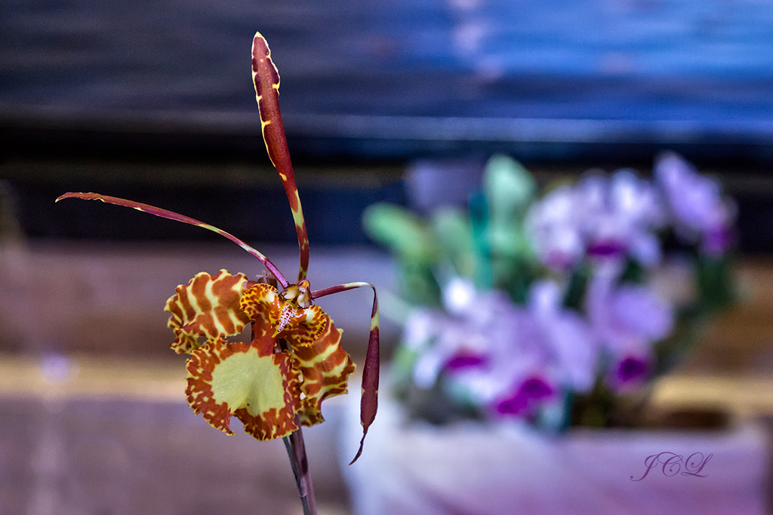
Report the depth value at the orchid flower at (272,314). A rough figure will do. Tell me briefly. It's about 0.25 m away.
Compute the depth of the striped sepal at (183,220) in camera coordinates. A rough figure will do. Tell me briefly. Maybe 0.24 m.
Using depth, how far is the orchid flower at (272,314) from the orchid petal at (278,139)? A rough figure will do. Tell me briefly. 0.06 m
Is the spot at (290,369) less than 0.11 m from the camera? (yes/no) No.
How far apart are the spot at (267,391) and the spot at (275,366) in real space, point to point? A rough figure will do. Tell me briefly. Around 0.01 m.
